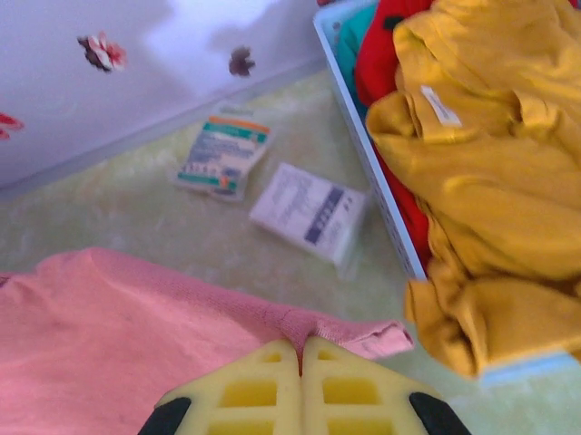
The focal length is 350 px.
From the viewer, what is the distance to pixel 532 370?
20.1cm

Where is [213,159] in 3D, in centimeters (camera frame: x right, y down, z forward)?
(-8.6, -6.4, 38.4)

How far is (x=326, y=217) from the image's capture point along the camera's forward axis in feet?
1.06

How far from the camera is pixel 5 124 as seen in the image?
1.269 ft

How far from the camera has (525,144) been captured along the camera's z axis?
0.806 feet

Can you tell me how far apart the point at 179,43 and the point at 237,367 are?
0.38 metres

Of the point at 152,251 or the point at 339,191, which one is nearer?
the point at 339,191

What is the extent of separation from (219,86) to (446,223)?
318 mm

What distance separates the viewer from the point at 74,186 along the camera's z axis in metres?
0.42

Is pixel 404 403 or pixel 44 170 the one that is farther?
pixel 44 170

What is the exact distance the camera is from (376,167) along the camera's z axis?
0.27 meters

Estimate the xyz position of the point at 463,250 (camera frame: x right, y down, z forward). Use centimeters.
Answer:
(12.1, 2.3, 25.0)

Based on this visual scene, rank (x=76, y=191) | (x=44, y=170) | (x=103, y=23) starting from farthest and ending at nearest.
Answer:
(x=44, y=170)
(x=76, y=191)
(x=103, y=23)

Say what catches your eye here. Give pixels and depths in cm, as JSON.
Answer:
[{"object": "white tag", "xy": [438, 104], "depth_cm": 26.5}, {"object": "mustard t-shirt", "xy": [490, 181], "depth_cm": 23.9}]

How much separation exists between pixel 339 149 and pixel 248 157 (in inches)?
3.81

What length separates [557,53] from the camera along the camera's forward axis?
26.6 centimetres

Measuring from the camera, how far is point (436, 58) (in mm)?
279

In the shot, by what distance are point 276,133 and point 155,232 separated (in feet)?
0.56
